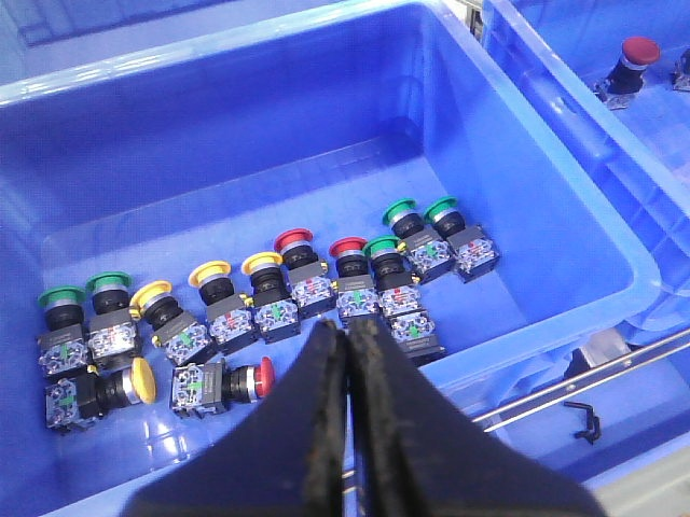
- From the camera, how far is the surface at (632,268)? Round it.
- 31 cm from the camera.
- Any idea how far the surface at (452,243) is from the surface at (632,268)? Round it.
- Looks like 18 cm.
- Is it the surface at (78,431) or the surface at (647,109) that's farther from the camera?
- The surface at (647,109) lies farther out.
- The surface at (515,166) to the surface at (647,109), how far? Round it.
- Roughly 31 cm in a straight line.
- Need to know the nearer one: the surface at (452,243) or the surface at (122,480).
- I'd say the surface at (122,480).
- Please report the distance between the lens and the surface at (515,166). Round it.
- Around 40 cm.
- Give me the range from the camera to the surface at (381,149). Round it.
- Around 58 cm.
